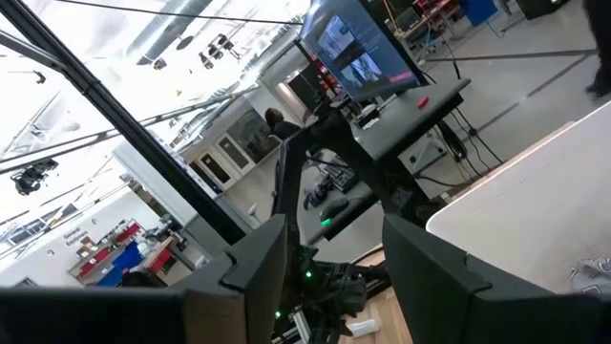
measured fingertip distance to the grey patterned cloth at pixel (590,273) = 41.8 cm
